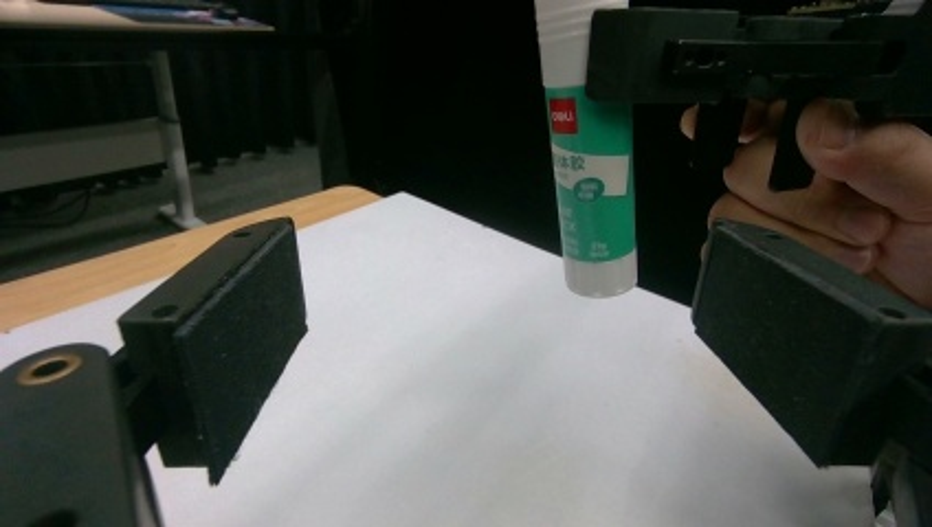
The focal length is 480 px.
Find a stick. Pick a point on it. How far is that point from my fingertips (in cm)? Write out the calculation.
Where the fingertips would meet: at (509, 291), depth ≈ 11.2 cm
Stick: at (592, 165), depth ≈ 14.1 cm
Ahead = object depth - fingertip depth = 14.1 - 11.2 = 2.9 cm
Right of the fingertips ≈ 2.7 cm
Down from the fingertips ≈ -3.6 cm
Distance = √(ahead² + right² + down²) = √(2.9² + 2.7² + (-3.6)²) = 5.4 cm
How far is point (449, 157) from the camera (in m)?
1.336
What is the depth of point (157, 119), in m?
1.569
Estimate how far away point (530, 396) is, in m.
0.325
